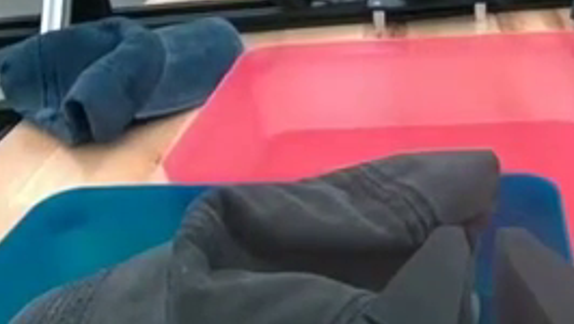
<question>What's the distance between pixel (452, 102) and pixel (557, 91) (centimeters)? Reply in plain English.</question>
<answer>Measured point to point, pixel (452, 102) and pixel (557, 91) are 7.9 cm apart.</answer>
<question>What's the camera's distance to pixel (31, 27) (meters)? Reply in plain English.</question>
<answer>Pixel (31, 27) is at a depth of 0.852 m.</answer>
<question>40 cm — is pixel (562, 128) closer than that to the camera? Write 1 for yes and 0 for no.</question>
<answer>0</answer>
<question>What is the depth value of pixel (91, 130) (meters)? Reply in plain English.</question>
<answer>Pixel (91, 130) sits 0.590 m from the camera.</answer>
